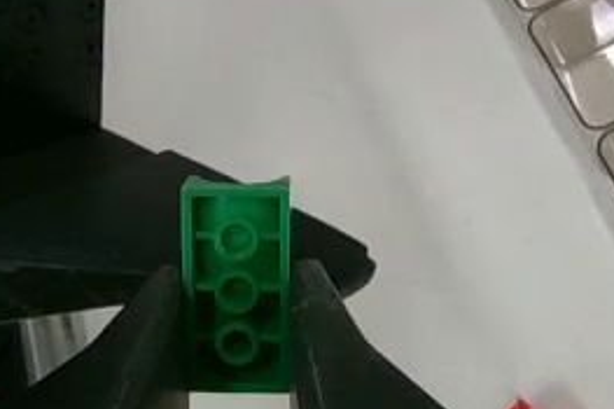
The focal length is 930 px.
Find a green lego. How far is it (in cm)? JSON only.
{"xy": [236, 225], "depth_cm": 13.6}
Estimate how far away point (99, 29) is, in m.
0.20
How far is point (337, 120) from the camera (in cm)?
58.2
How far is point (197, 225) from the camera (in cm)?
13.7
